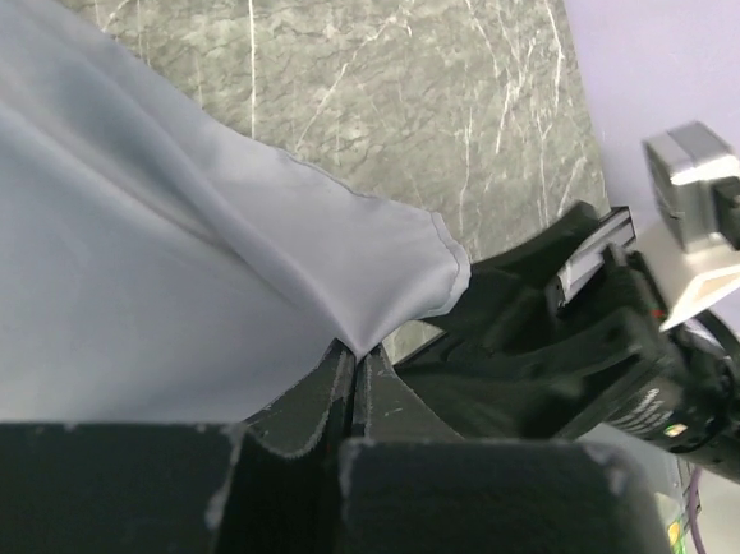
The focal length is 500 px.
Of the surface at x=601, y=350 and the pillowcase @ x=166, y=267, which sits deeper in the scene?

the pillowcase @ x=166, y=267

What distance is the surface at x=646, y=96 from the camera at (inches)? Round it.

23 inches

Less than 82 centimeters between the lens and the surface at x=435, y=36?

yes

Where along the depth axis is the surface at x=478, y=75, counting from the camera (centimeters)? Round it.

52 centimeters

